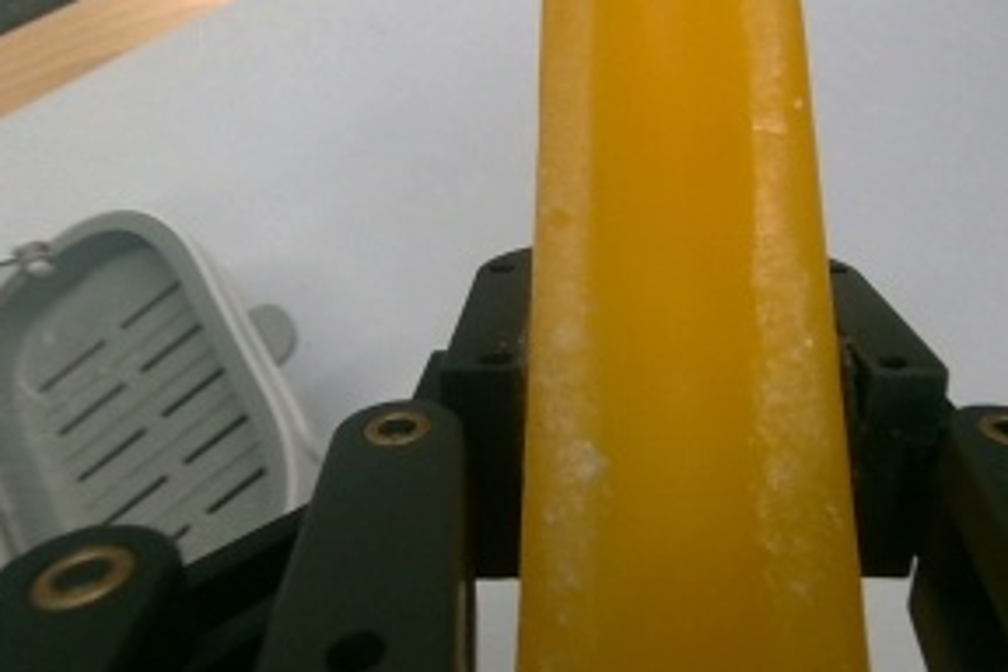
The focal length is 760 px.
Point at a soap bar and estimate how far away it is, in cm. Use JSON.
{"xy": [691, 610], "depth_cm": 6.9}
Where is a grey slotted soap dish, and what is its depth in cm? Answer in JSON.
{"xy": [120, 407], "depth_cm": 22.0}
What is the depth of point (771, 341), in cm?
7.8
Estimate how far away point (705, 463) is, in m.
0.074
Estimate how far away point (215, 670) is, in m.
0.062
